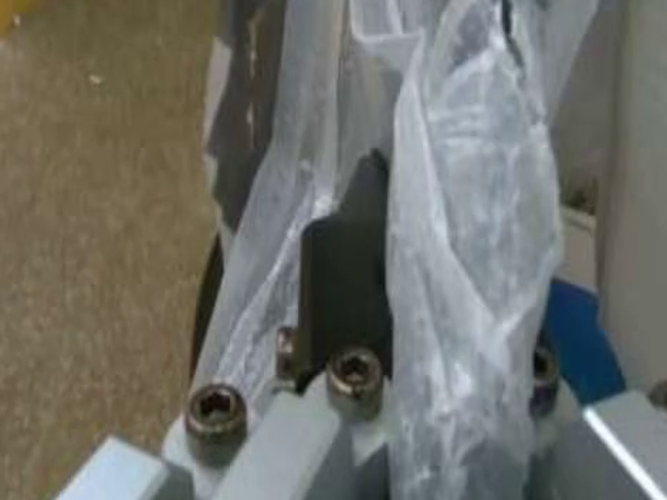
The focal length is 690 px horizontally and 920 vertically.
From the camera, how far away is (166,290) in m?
0.462

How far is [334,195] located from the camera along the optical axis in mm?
149

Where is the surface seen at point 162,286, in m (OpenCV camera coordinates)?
(-0.113, 0.018, 0.462)

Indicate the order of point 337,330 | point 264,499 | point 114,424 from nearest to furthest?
point 264,499 → point 337,330 → point 114,424

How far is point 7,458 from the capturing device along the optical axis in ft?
1.252

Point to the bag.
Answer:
(460,121)

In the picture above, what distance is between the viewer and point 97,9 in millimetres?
542

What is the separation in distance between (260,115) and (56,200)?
33.1 centimetres

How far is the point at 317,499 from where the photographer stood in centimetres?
8.2

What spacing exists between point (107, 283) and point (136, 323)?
0.028 m

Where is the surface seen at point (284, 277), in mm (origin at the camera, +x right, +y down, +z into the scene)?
(-11, 4, 154)

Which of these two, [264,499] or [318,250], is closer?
[264,499]

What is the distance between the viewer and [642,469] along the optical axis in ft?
0.262

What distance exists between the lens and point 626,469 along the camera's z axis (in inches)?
3.18

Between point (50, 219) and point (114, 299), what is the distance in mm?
59

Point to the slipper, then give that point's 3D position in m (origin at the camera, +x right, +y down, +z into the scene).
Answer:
(261, 34), at (-0.018, -0.041, 0.174)

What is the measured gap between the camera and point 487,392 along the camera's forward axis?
0.300 feet

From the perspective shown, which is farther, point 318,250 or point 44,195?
point 44,195

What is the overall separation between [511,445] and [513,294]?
15 mm
